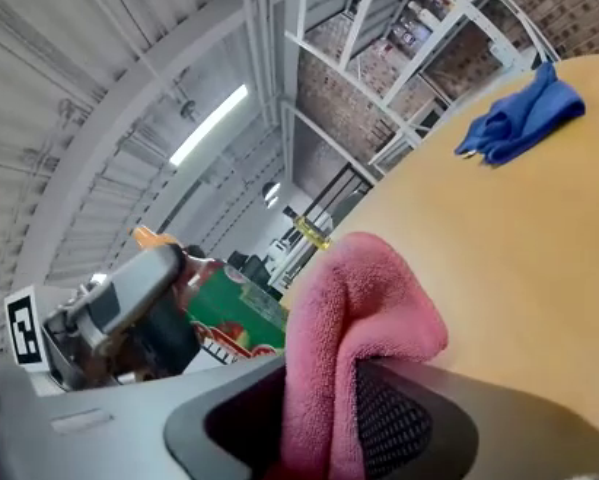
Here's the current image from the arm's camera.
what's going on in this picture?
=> a gripper is holding a folded pink cloth over a yellowish tabletop in a workshop-like room, with a blue cloth lying further back.
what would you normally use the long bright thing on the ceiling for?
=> it's used to light up the room.
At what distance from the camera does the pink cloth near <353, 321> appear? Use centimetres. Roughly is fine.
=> 9 cm.
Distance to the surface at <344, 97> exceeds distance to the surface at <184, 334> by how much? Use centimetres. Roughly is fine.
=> 232 cm.
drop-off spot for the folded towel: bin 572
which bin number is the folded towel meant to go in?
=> bin 572
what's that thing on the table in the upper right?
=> it's a crumpled blue cloth.
